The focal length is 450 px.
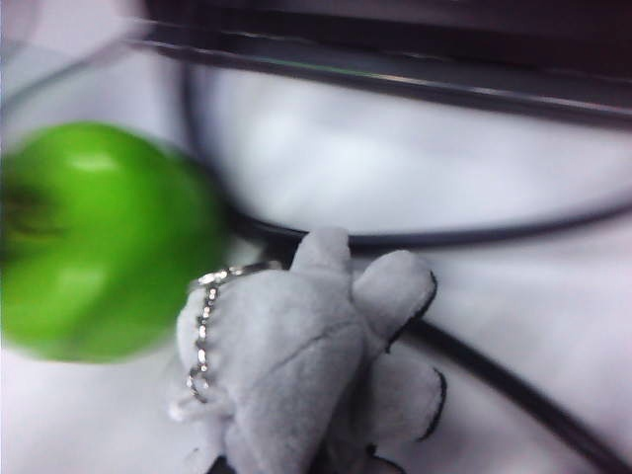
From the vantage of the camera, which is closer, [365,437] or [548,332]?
[365,437]

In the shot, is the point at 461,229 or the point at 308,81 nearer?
the point at 461,229

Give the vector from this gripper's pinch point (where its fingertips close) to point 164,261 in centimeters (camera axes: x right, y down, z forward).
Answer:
(-3.9, -2.9, 4.1)

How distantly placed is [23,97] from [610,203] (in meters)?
0.273

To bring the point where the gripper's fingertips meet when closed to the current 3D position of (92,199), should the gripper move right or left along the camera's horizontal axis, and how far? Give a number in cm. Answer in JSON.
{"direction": "left", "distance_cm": 5.5}

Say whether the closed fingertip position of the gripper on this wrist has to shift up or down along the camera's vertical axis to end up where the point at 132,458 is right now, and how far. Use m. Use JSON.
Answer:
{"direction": "down", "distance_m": 0.048}

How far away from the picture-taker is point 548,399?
14.4 cm

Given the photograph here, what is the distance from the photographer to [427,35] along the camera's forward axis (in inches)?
5.92

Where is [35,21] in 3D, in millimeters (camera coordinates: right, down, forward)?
(-158, -118, 247)

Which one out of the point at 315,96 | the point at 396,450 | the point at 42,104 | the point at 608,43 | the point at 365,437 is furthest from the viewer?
the point at 42,104

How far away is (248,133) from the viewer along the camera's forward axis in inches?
7.68

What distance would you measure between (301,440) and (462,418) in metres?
0.087

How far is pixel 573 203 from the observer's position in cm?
15.6

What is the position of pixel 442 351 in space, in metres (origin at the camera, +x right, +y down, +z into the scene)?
(0.041, 0.039, 0.152)

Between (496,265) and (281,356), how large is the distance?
10.2cm

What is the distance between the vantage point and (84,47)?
0.761 ft

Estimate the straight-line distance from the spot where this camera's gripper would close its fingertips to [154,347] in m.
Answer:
0.089

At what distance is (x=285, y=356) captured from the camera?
0.273 ft

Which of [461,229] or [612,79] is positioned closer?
[612,79]

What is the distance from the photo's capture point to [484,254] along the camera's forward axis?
0.160m

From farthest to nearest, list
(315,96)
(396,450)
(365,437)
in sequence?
1. (315,96)
2. (396,450)
3. (365,437)

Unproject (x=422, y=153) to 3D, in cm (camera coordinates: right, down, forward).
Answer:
(3.9, -3.2, 17.4)

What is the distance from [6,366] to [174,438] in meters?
0.088

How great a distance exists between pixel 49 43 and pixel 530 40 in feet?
0.773

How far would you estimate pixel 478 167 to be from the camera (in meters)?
0.167

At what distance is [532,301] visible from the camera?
0.152 metres

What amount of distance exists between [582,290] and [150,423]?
0.164 metres
